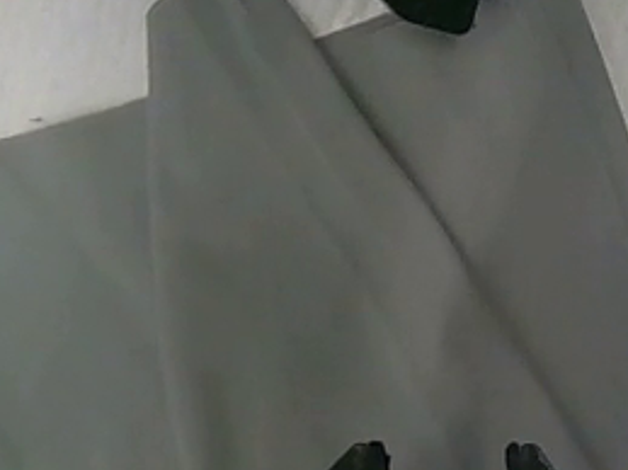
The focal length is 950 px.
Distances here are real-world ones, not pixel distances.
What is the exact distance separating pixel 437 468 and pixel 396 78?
0.076 metres

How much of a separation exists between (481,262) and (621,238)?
27 mm

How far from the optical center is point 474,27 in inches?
6.78

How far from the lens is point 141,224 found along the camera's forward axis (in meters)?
0.194

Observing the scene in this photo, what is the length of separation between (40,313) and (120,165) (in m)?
0.035

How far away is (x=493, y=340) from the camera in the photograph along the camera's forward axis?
179mm

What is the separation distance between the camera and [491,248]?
0.177 m

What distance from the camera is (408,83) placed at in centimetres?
17.7

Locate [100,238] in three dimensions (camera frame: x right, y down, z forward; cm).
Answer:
(-4.1, 0.1, 19.7)

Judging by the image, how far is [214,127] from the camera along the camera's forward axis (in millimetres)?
187

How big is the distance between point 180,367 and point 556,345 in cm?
7.5

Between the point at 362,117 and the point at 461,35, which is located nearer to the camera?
the point at 461,35

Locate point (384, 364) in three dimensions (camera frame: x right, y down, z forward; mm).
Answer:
(14, 25, 185)

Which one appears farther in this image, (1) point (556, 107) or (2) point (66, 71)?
(2) point (66, 71)

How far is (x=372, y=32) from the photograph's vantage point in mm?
177

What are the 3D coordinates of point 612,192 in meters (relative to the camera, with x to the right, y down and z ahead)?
(0.055, -0.008, 0.169)

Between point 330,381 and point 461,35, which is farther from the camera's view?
point 330,381

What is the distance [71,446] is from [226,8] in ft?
0.310

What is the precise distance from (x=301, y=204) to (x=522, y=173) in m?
0.042

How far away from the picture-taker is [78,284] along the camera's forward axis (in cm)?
20.0

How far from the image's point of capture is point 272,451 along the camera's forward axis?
19.4 cm
